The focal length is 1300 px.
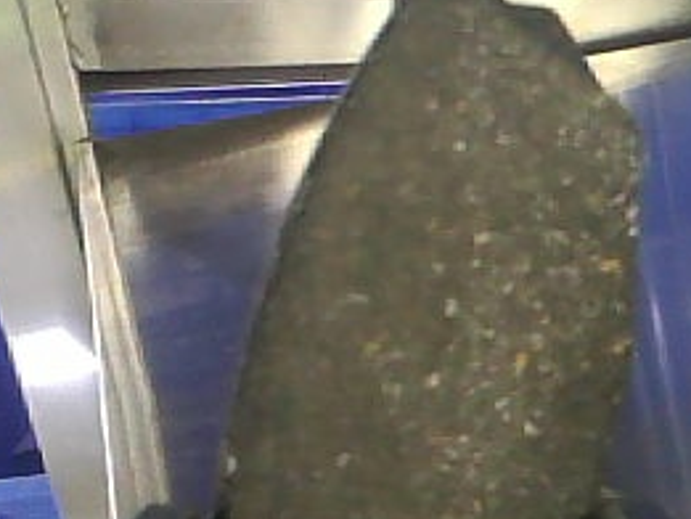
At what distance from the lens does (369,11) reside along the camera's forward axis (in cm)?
63.2

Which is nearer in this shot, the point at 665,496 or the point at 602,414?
the point at 602,414

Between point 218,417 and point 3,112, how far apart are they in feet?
0.72

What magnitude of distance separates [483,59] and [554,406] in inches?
1.23

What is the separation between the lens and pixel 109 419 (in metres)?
0.47

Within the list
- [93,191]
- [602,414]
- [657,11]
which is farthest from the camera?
[657,11]

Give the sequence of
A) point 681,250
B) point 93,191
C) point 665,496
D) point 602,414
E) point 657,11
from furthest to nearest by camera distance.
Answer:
point 657,11 > point 93,191 > point 681,250 > point 665,496 > point 602,414

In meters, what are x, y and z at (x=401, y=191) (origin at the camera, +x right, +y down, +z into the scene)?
(0.005, -0.006, 0.113)

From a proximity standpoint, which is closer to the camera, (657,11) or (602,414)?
(602,414)

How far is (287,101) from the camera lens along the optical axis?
25.85 inches

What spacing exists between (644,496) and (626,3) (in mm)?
326

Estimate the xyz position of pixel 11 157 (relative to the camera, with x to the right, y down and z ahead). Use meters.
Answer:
(-0.155, -0.048, 0.619)

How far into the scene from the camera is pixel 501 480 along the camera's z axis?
0.371 ft

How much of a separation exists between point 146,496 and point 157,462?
16 mm

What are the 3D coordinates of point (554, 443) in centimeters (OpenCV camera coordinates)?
(1.8, 1.6, 11.4)

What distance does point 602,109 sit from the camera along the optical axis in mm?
116

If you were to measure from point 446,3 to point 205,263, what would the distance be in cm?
42.9

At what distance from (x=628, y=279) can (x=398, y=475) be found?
0.088 feet

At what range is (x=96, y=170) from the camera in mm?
606

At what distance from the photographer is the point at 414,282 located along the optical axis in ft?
0.37

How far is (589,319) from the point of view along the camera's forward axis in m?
0.12

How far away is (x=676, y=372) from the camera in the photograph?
0.46 m
